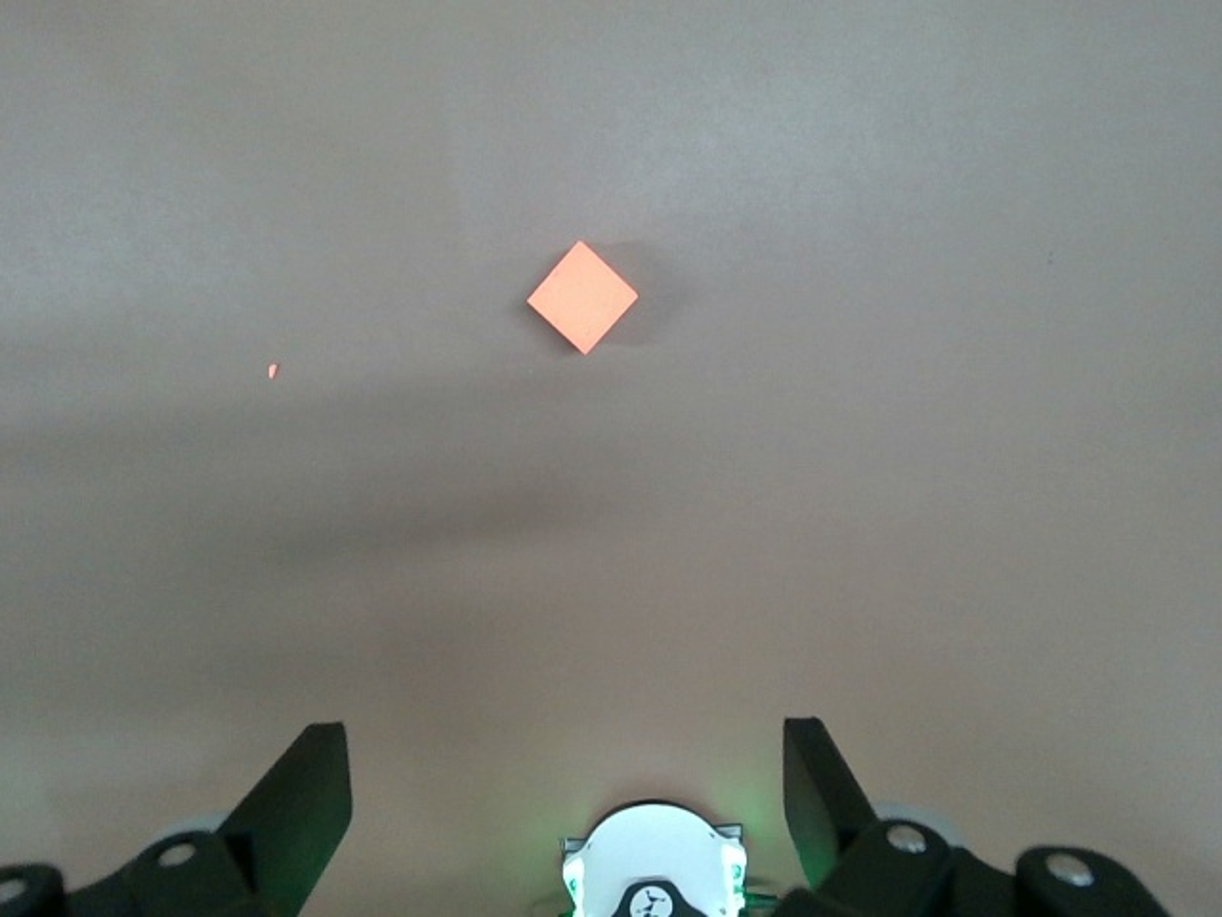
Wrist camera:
Input: Please work out how wide the small matte orange foam cube is. I need it in cm.
Output: 6.1
Input: From the camera, how far is the small matte orange foam cube, in cm?
Output: 55.0
